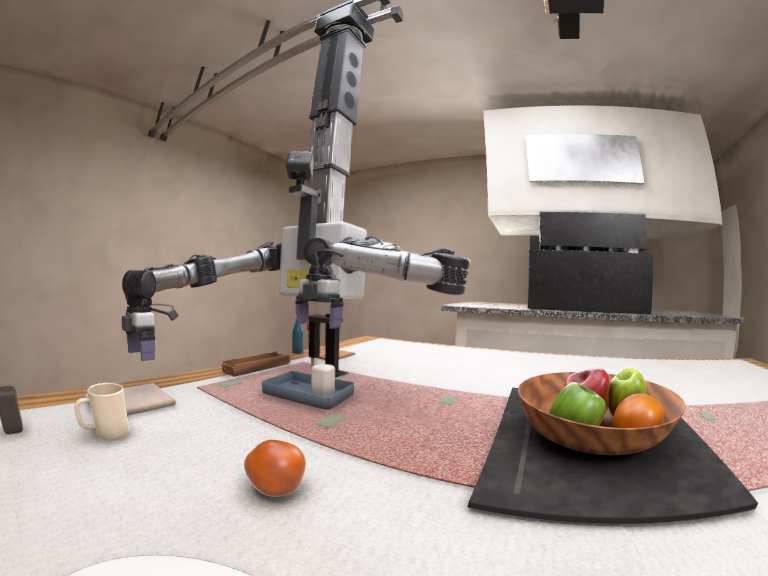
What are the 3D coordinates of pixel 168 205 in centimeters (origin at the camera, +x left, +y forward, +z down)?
(209.9, 254.1, -80.4)

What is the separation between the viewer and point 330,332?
1.045 meters

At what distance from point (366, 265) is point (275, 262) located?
64.6 cm

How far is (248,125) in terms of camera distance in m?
2.885

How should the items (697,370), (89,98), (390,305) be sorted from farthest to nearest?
1. (390,305)
2. (89,98)
3. (697,370)

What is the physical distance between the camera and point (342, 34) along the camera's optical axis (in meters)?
1.140

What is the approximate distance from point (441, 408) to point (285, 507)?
1.644ft

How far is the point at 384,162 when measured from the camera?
405.6 cm

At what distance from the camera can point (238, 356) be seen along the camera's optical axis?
134.54 inches

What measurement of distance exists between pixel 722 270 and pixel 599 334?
2506mm

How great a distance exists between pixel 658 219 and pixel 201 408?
265.6 centimetres

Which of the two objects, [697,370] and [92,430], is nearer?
[92,430]

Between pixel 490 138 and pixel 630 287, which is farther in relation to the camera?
pixel 490 138

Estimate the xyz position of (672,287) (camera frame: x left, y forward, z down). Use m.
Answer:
(-3.178, 2.495, -0.006)

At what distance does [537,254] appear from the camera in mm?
2005

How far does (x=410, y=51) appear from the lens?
1.810m

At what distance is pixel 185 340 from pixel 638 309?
391.9 centimetres

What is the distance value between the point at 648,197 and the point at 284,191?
4.011 m

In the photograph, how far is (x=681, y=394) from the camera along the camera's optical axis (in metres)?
0.671

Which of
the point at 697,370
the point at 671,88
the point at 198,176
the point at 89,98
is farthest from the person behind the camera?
the point at 198,176

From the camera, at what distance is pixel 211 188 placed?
2.977m

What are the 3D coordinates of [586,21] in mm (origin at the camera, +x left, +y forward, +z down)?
(-1232, 1167, -1622)

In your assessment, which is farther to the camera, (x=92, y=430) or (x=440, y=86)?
(x=440, y=86)
